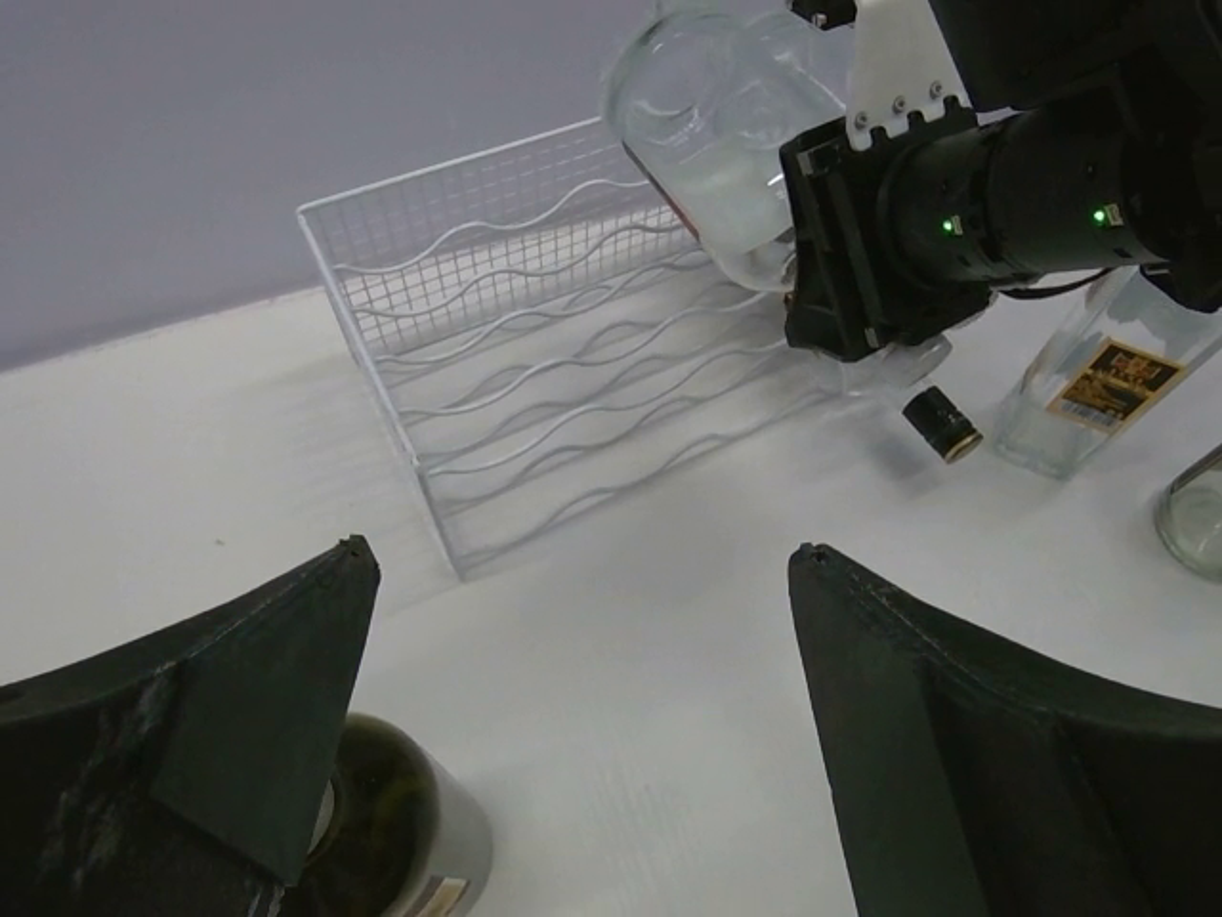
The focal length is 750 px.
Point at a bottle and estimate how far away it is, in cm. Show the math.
Location: (1127, 348)
Edge pixels: (1058, 332), (1142, 416)
Size in pixels = sqrt((1142 - 1058)^2 + (416 - 332)^2) = 119 px
True size: about 7.2 cm
Depth = focal length * true size / size in pixels = 750 * 7.2 / 119 = 45.4 cm
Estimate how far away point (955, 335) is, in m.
0.603
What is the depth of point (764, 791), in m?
0.423
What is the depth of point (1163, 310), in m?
0.405
